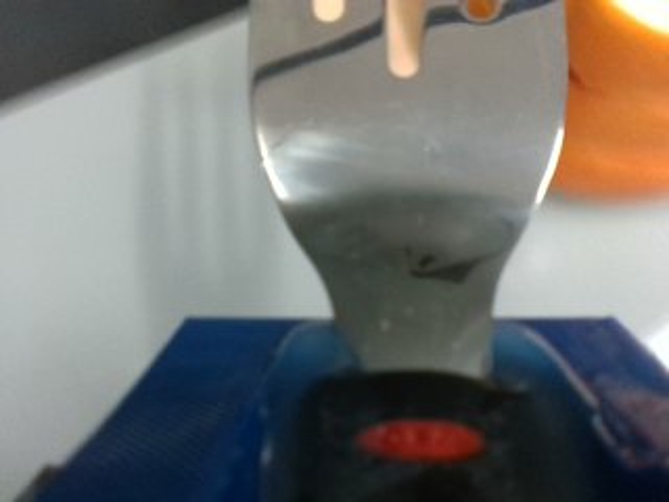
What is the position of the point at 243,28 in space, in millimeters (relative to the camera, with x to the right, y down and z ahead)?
(-35, -76, 222)

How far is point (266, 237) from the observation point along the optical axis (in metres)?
0.190

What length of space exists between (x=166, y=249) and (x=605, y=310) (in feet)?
0.424

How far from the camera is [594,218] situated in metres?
0.199

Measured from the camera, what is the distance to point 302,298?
0.184 meters

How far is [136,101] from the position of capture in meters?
0.207

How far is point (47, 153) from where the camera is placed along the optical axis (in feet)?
0.648

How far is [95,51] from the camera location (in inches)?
17.00

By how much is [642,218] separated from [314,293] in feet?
0.346

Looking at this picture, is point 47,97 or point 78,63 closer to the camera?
point 47,97

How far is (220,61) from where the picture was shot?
21.6 centimetres

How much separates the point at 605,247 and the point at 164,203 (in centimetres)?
13.4

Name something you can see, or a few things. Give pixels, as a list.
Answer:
- toast [619, 105]
- slotted blade [408, 157]

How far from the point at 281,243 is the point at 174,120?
0.055 m

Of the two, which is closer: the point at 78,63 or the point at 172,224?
the point at 172,224

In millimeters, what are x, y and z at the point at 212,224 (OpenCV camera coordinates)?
(-40, -7, 191)

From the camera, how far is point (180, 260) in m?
0.185

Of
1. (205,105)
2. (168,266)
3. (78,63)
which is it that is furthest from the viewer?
(78,63)
